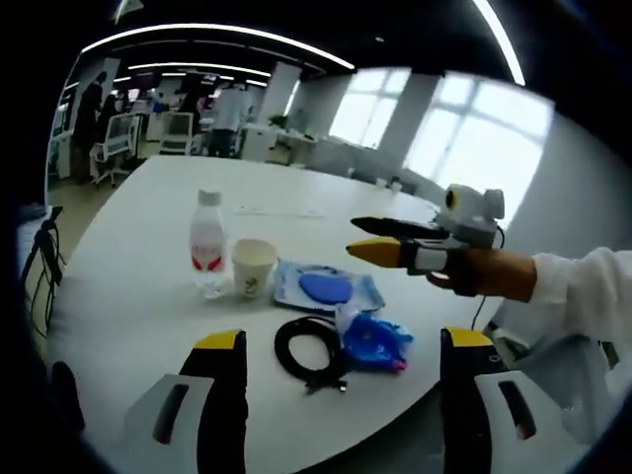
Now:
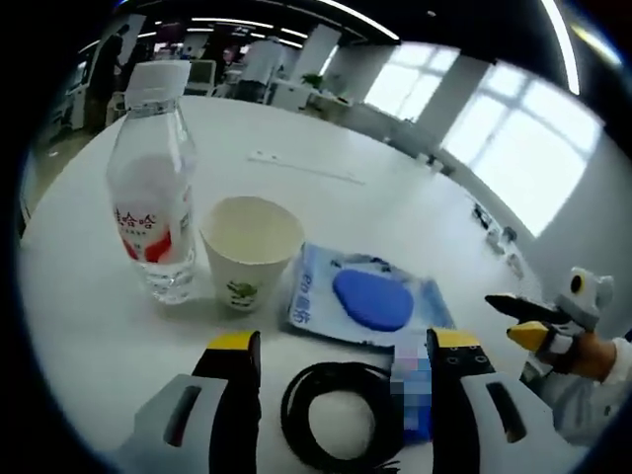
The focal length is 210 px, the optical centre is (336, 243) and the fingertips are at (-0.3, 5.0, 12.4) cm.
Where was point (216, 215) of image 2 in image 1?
[236, 248]
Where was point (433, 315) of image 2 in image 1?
[368, 295]
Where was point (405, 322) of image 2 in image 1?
[347, 299]
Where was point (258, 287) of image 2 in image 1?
[258, 280]
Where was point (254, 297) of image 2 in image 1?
[256, 287]
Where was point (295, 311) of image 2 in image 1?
[277, 295]
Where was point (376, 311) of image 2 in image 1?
[326, 294]
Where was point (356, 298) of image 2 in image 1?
[313, 288]
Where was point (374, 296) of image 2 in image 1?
[325, 287]
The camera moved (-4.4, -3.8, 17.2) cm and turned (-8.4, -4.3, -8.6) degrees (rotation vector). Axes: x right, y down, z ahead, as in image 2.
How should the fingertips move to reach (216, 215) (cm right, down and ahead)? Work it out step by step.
Match in image 1: (236, 248)
Lens distortion: too large to triangulate
Estimated depth ≈ 13.1 cm
Right of the camera ≈ -8.5 cm
Down from the camera ≈ -1.9 cm
From the fingertips = (right, down, depth) − fingertips = (-8.5, -1.9, 13.1) − (-0.3, 5.0, 12.4) = (-8.2, -6.9, 0.7) cm
Between the fingers? no
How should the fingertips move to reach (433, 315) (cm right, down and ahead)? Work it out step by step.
Match in image 1: (368, 295)
Lens distortion: too large to triangulate
Estimated depth ≈ 24.5 cm
Right of the camera ≈ 12.7 cm
Down from the camera ≈ 9.6 cm
From the fingertips = (right, down, depth) − fingertips = (12.7, 9.6, 24.5) − (-0.3, 5.0, 12.4) = (13.0, 4.6, 12.1) cm
Between the fingers? no
